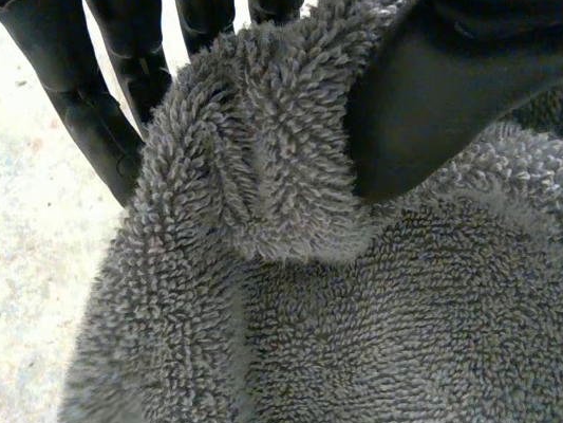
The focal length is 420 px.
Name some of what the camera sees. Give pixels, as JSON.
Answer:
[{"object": "bunched towel", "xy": [343, 327]}]

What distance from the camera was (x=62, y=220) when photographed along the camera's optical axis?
0.586m

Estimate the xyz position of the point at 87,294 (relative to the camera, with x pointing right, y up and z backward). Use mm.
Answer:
(-291, -124, -604)

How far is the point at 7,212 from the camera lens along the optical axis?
55.0 cm

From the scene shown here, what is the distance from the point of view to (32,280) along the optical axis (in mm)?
566

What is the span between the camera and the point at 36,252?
56.8 cm

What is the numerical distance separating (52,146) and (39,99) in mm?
67

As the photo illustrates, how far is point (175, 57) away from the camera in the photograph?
0.664 metres

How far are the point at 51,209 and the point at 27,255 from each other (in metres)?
0.071

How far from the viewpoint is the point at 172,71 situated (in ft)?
2.199

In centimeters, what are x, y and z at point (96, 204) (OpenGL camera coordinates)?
(-27.9, 1.0, -61.1)

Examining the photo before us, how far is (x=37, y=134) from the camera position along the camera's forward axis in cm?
56.7

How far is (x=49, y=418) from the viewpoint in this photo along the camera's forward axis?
1.900ft
